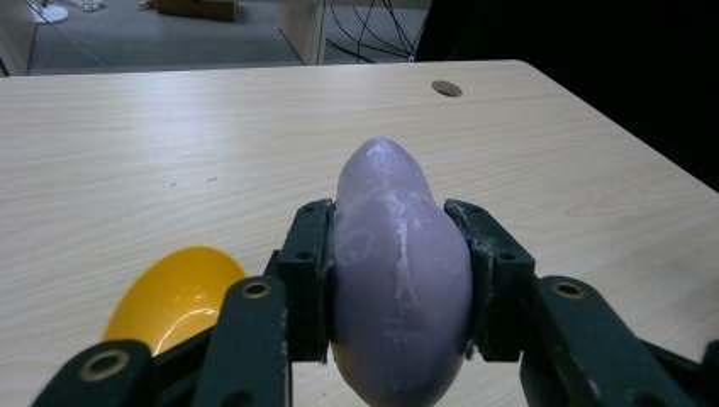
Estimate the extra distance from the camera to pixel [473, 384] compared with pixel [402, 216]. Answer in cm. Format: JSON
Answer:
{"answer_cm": 17.6}
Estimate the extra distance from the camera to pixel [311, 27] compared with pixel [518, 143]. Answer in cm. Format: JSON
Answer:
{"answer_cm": 153.4}
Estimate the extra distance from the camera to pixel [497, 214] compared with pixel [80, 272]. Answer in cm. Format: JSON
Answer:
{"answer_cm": 12.8}
